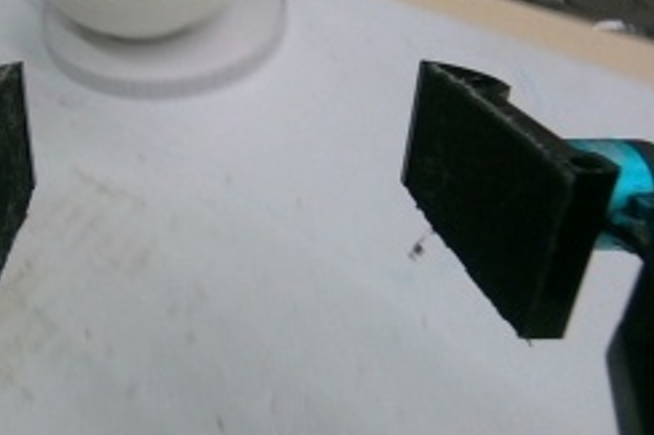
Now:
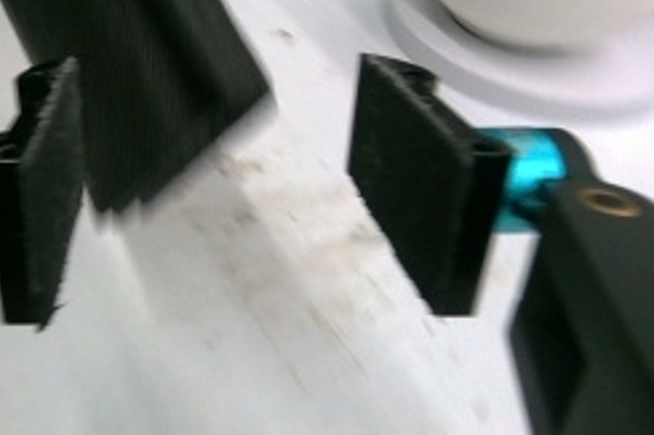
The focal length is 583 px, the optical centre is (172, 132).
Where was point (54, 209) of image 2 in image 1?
on the gripper
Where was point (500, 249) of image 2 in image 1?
[151, 237]
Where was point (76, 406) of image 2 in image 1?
out of view
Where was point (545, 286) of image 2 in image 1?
on the gripper
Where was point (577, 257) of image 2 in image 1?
on the gripper
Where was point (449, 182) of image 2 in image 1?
on the gripper
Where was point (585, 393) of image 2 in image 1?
on the gripper
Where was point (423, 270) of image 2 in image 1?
on the gripper
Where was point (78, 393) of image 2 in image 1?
out of view
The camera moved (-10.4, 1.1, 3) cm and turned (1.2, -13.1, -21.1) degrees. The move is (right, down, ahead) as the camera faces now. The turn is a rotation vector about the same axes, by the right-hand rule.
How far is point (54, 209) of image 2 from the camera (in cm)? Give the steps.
In image 1: it moves with the camera, so can't triangulate
Estimated depth ≈ 9.0 cm
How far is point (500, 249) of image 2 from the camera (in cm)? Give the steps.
In image 1: (151, 237)
Lens distortion: small
With the camera's turn undone = (151, 237) rotated by (-1.2, 13.1, 21.1) degrees = (243, 260)
Shift in x = 243 - 500 = -257 px
Pixels from centre = 243 - 172 = 71 px
Depth = (focal length × move right - pixels from centre × move ahead) / shift = (583 × (-10.4) - 71 × 3) / (-257) = (-6063.2 - 213) / (-257) = -6276.2 / (-257) = 24.4 cm
